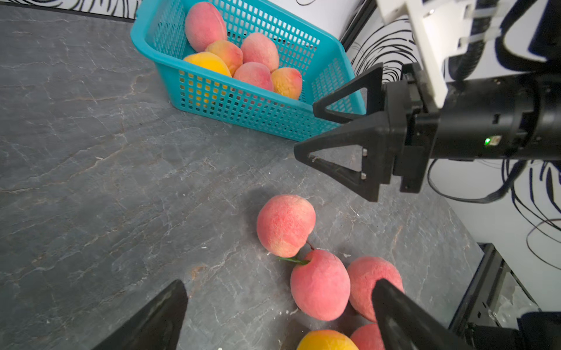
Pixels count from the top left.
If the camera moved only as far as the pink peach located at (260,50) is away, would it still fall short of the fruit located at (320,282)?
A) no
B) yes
A) no
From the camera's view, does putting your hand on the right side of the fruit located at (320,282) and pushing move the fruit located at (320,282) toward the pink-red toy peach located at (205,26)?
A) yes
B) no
A) yes
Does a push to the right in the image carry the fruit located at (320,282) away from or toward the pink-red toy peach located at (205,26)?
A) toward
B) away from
B) away from
